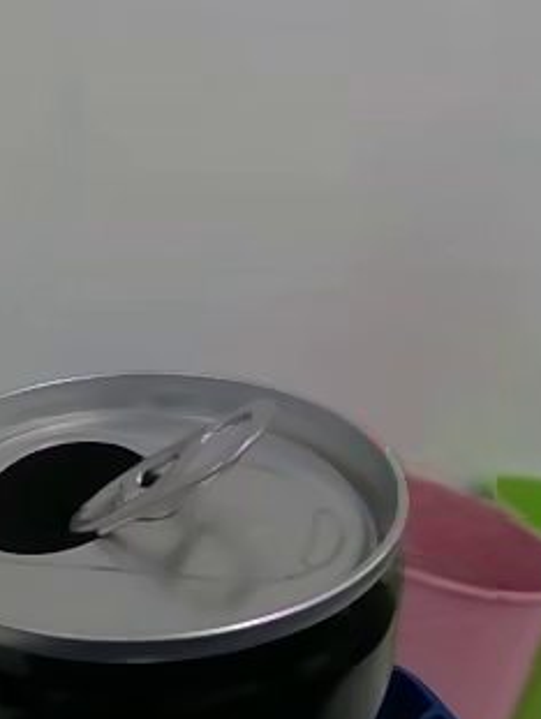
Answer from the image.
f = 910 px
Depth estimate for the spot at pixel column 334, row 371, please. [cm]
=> 55.0 centimetres
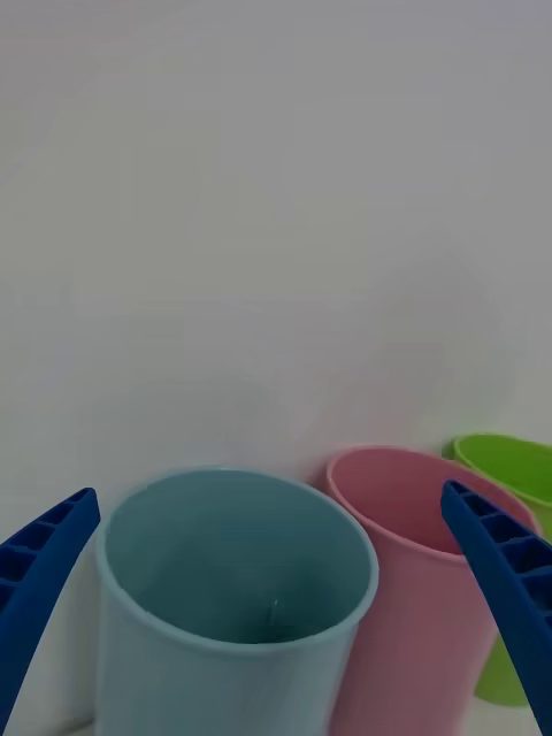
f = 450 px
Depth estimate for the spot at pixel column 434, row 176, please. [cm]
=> 38.0 centimetres
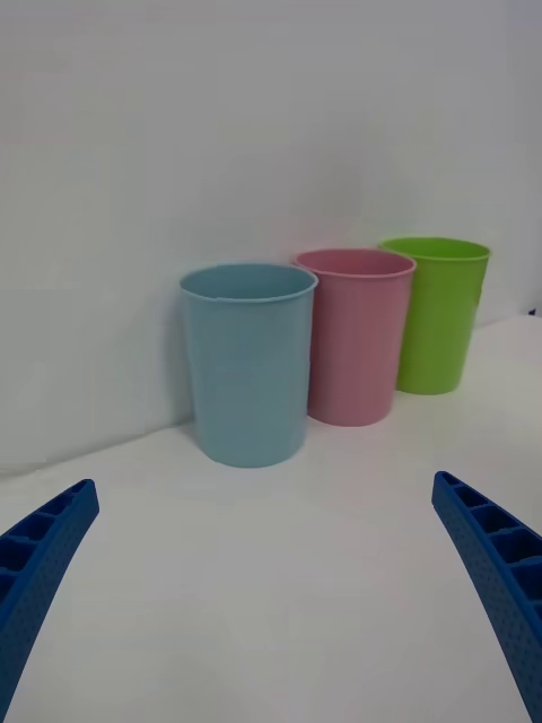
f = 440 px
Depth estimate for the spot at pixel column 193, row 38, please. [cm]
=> 48.5 centimetres
